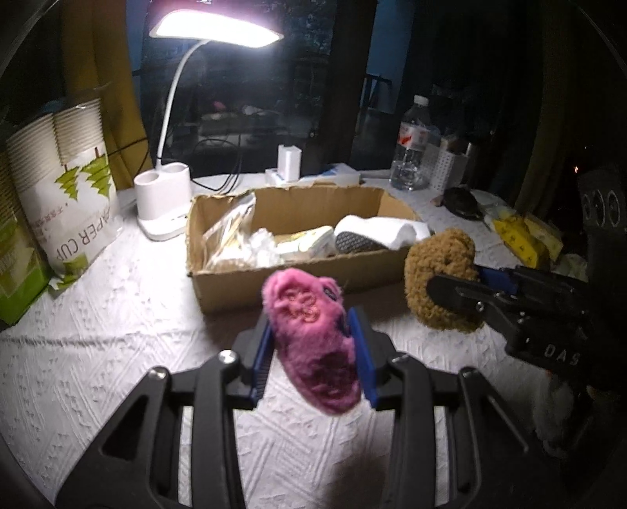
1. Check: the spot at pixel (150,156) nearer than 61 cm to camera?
yes
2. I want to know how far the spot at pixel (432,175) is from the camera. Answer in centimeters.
roughly 53.5 cm
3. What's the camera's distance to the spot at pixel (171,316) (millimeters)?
roughly 201 mm
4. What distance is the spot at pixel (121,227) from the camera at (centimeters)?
roughly 27.9 cm
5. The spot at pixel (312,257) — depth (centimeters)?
roughly 22.6 cm
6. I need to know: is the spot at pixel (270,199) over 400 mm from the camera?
no
